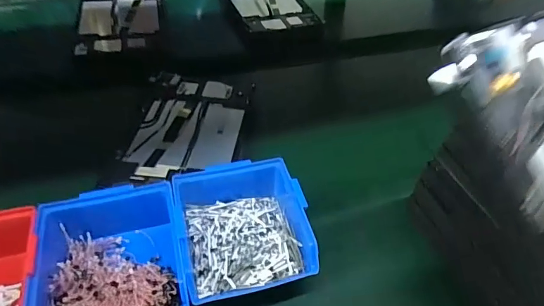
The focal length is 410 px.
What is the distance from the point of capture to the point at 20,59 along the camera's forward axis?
120.5cm

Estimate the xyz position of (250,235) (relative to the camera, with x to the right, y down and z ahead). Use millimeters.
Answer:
(-22, 87, 426)

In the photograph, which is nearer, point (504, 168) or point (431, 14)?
point (504, 168)

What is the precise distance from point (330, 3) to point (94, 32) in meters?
0.614

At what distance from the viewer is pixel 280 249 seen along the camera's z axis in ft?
1.358

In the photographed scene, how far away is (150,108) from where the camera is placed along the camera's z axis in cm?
59.1

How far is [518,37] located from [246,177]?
0.314m

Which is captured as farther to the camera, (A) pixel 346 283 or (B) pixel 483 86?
(A) pixel 346 283

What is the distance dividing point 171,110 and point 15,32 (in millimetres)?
836

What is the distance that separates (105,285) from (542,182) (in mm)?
344

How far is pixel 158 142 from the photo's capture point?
1.786ft

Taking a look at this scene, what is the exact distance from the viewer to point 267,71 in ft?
2.503

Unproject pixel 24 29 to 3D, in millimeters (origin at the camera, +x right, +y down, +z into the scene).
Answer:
(-660, -327, 1182)

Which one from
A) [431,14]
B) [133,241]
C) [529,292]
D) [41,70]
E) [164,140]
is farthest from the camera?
[431,14]

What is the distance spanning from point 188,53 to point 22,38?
0.696 m

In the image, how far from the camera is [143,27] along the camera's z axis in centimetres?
75.1

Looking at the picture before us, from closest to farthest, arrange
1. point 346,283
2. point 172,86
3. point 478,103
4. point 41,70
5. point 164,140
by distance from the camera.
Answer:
point 478,103 → point 346,283 → point 164,140 → point 172,86 → point 41,70

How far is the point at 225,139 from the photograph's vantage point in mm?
551

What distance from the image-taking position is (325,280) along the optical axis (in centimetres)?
40.5

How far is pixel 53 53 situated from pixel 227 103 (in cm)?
87.2

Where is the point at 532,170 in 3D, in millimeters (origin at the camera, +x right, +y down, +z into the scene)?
(121, 8, 177)

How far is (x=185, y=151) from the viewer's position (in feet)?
1.754

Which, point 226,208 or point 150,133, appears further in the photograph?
point 150,133
